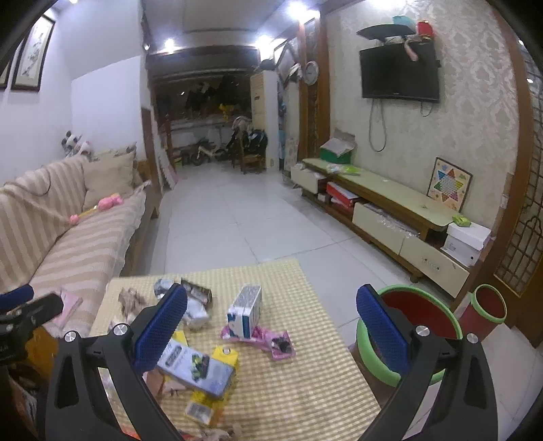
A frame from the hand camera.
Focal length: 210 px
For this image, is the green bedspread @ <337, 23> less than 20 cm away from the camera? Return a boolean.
I can't answer that: there isn't a green bedspread in the photo.

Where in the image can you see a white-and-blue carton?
<245, 312>

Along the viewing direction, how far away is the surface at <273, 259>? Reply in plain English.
The surface at <273, 259> has a depth from the camera of 128 cm.

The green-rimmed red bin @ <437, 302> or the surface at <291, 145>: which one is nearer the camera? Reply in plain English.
Looking at the green-rimmed red bin @ <437, 302> and the surface at <291, 145>, the camera sits closer to the green-rimmed red bin @ <437, 302>.

